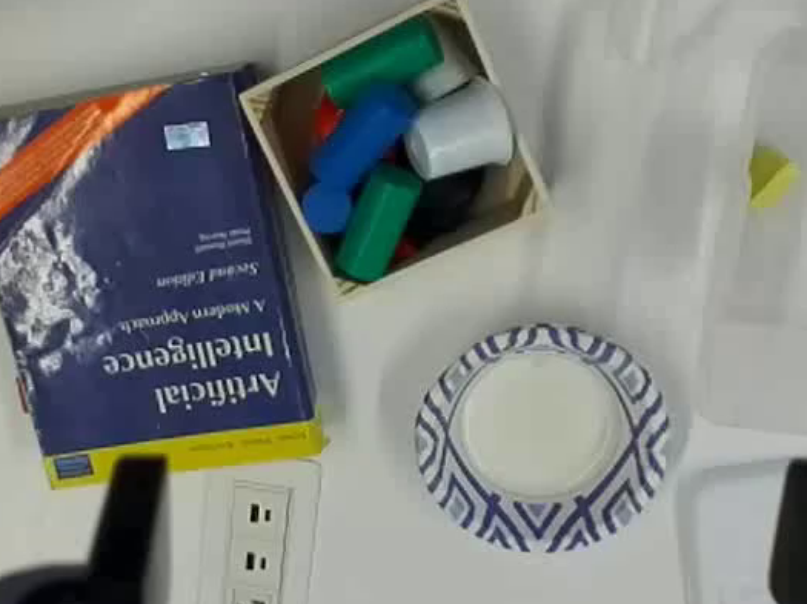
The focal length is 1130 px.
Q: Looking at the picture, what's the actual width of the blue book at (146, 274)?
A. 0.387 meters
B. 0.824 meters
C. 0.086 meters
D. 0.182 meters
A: D
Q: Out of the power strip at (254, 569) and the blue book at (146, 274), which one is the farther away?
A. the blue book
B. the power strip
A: B
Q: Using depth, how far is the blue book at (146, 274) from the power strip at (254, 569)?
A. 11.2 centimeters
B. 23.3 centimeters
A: B
